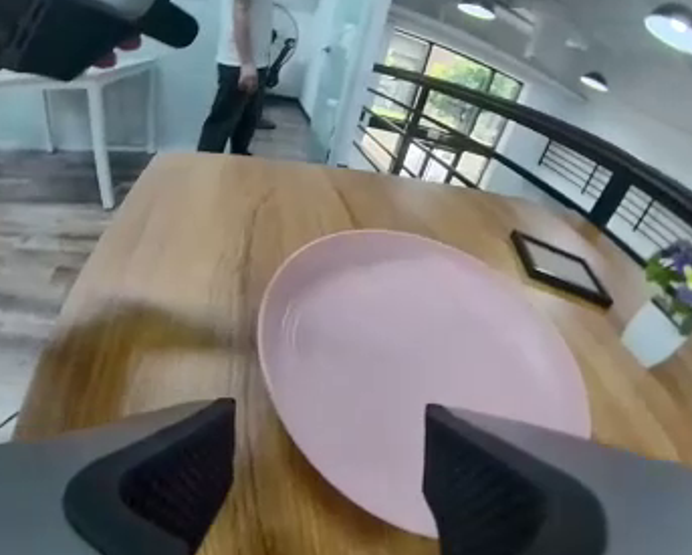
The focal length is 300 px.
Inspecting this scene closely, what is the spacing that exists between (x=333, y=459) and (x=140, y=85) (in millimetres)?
2630

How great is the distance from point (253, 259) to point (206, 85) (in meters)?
2.402

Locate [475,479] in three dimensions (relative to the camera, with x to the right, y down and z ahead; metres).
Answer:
(0.032, 0.050, 0.066)

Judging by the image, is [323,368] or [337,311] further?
[337,311]

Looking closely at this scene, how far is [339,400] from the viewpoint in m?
0.176

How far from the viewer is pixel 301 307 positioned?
0.214 m

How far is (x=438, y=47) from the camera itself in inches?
163.94

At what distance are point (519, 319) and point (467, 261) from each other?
0.074 meters

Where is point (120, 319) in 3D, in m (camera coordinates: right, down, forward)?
(-0.157, 0.031, 0.181)

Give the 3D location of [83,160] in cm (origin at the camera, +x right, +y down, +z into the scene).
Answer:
(-196.5, -86.9, 173.4)

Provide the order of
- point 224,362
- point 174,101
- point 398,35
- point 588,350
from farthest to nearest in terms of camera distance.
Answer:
point 398,35 > point 174,101 > point 588,350 > point 224,362

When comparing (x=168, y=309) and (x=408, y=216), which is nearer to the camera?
(x=168, y=309)

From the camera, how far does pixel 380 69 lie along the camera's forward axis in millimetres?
2109

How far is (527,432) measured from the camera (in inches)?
2.64

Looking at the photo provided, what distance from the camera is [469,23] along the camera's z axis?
11.839 ft

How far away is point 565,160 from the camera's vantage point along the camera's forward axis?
521.9 cm

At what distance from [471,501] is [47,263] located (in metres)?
1.669

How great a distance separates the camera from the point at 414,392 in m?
0.197

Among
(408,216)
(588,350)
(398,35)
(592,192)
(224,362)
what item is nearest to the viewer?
(224,362)

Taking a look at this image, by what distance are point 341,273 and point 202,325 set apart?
0.117m

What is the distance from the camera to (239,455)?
5.73 inches

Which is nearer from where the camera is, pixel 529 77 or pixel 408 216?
pixel 408 216

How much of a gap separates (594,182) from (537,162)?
1.283m
